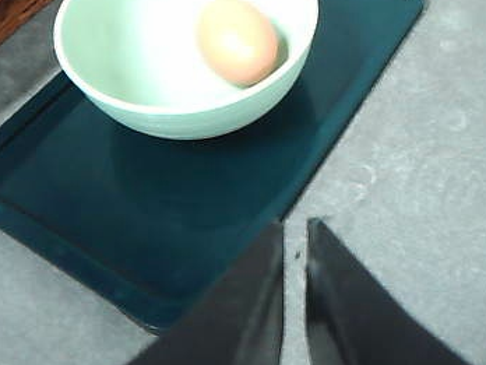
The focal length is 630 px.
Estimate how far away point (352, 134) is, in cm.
34.8
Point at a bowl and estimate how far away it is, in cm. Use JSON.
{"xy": [137, 55], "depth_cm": 36.0}
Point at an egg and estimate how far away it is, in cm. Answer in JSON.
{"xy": [238, 38], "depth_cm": 34.0}
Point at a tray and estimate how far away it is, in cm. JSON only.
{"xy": [43, 174], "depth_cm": 33.4}
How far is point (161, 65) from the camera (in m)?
0.363
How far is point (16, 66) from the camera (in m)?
0.388
